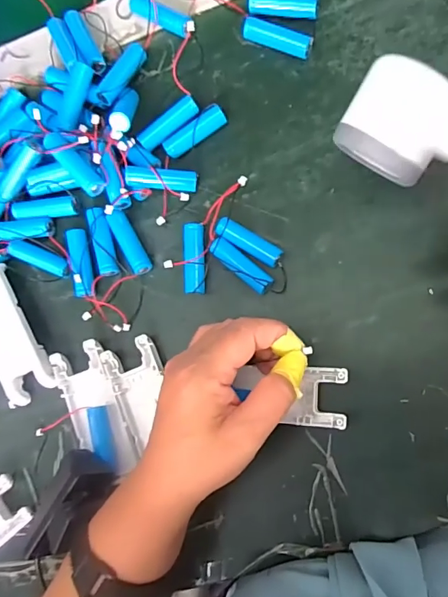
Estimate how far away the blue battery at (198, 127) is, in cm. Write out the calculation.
Endpoints: (166, 154), (223, 111)
True span: about 5.3 cm
Apparent span = sqrt((223 - 166)^2 + (154 - 111)^2) = 71 px
Focal length: about 460 px
Depth = focal length * true span / apparent span = 460 * 5.3 / 71 = 34.3 cm
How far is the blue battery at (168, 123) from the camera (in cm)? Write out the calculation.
Endpoints: (142, 145), (195, 102)
True span: about 5.1 cm
Apparent span = sqrt((195 - 142)^2 + (145 - 102)^2) = 68 px
Depth = focal length * true span / apparent span = 460 * 5.1 / 68 = 34.5 cm
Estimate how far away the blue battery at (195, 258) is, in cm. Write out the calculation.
Endpoints: (193, 222), (194, 293)
True span: about 5.2 cm
Apparent span = sqrt((194 - 193)^2 + (293 - 222)^2) = 71 px
Depth = focal length * true span / apparent span = 460 * 5.2 / 71 = 33.7 cm
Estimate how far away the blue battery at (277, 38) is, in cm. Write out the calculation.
Endpoints: (242, 26), (310, 49)
True span: about 5.2 cm
Apparent span = sqrt((310 - 242)^2 + (49 - 26)^2) = 72 px
Depth = focal length * true span / apparent span = 460 * 5.2 / 72 = 33.2 cm
